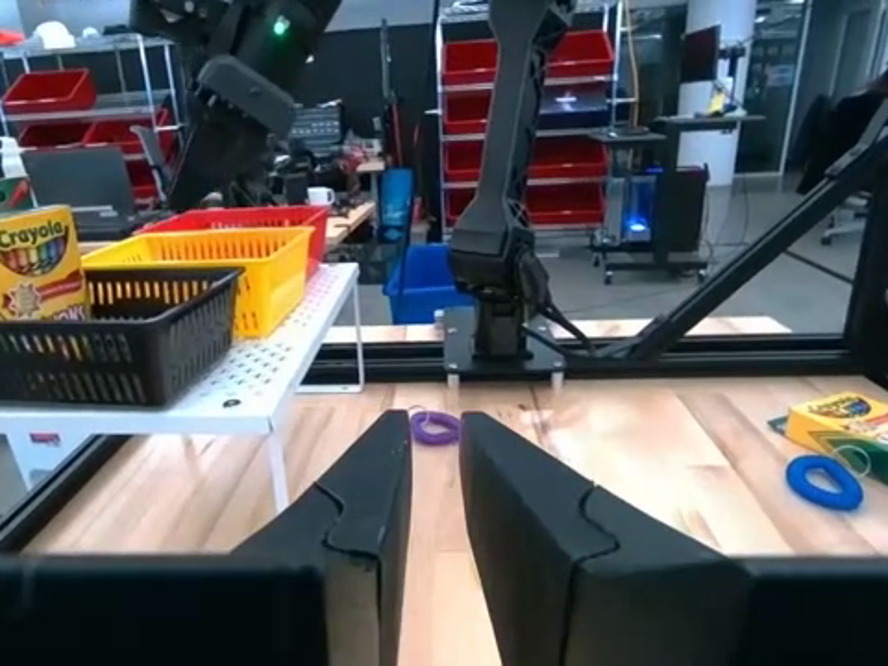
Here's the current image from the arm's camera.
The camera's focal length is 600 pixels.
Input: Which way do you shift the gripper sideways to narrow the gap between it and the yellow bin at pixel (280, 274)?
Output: left
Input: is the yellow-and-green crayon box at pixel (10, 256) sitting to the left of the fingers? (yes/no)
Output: Yes
